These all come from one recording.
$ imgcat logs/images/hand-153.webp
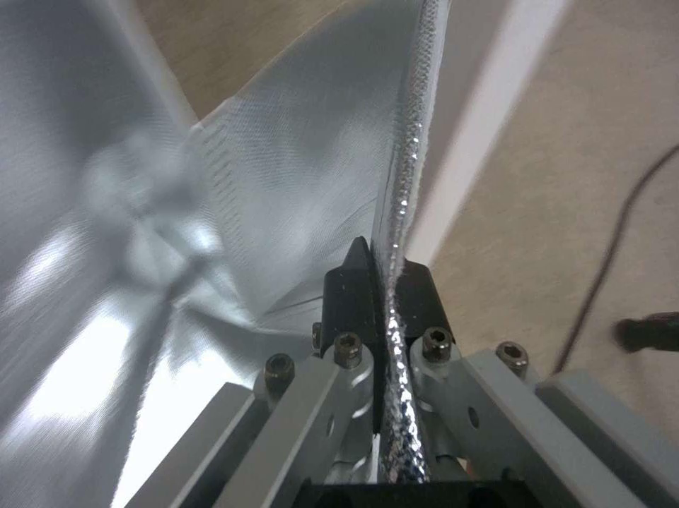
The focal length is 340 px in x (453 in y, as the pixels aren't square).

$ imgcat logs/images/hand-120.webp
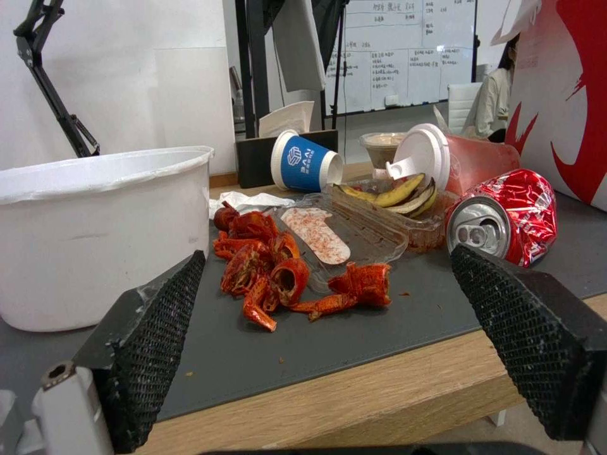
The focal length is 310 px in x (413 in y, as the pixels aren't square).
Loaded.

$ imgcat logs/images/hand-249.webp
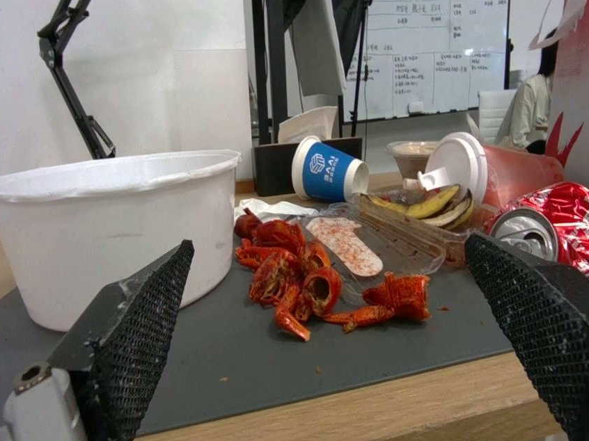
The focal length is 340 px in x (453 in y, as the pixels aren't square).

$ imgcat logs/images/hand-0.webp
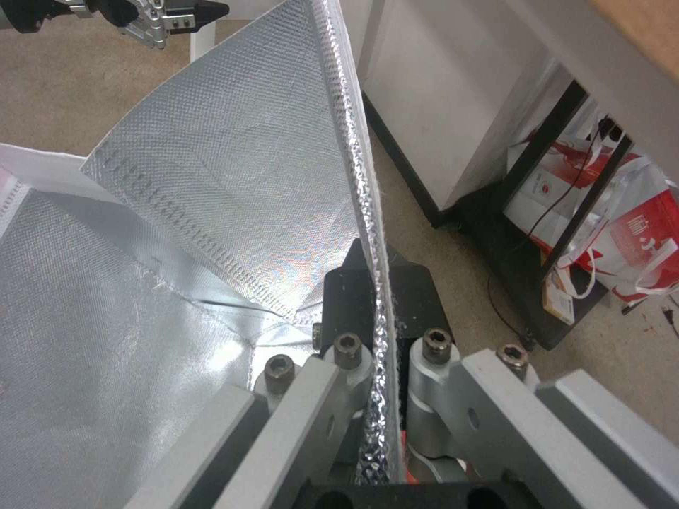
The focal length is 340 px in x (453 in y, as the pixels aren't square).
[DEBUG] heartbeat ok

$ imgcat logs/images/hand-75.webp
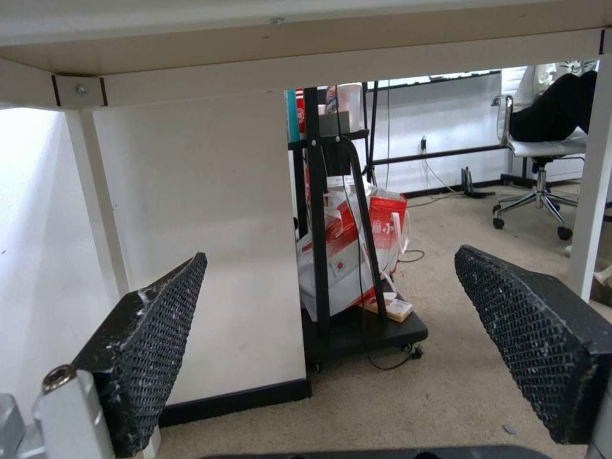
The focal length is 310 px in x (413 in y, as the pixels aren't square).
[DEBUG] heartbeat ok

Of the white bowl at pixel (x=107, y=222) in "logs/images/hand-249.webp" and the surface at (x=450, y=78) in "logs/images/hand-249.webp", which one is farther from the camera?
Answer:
surface at (x=450, y=78) in "logs/images/hand-249.webp"
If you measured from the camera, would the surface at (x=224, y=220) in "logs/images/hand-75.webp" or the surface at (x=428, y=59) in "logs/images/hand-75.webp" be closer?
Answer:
surface at (x=428, y=59) in "logs/images/hand-75.webp"
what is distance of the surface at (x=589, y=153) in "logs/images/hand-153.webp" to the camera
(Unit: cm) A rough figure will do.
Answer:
64
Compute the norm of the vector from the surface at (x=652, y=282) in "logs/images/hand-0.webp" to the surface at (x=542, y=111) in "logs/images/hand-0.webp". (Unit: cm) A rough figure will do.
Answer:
47
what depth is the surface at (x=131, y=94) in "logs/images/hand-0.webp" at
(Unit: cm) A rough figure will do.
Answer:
107
